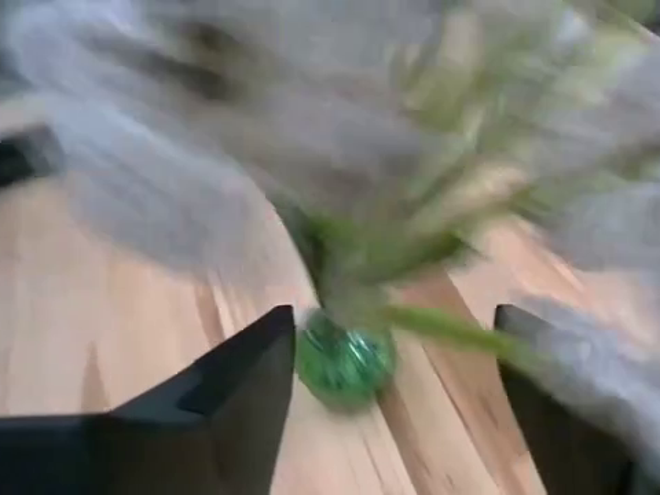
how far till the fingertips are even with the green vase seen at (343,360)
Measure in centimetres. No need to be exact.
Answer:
13
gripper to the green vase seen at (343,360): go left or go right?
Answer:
left
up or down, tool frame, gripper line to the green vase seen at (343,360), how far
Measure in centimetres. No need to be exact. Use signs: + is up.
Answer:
-10
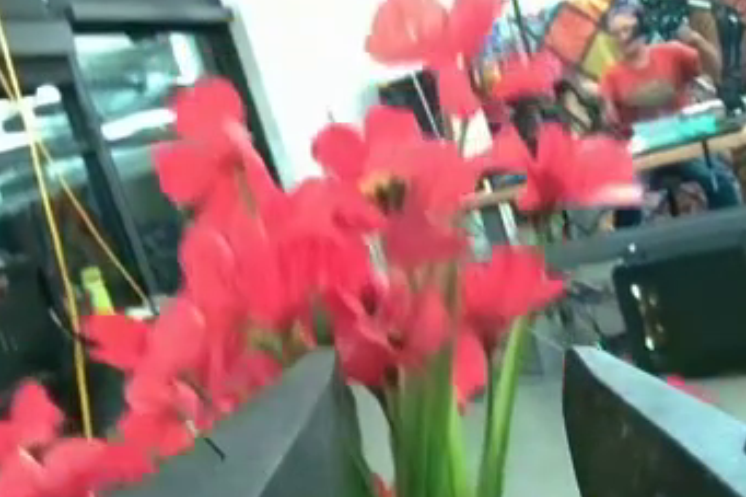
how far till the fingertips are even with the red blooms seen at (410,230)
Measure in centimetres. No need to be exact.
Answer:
5
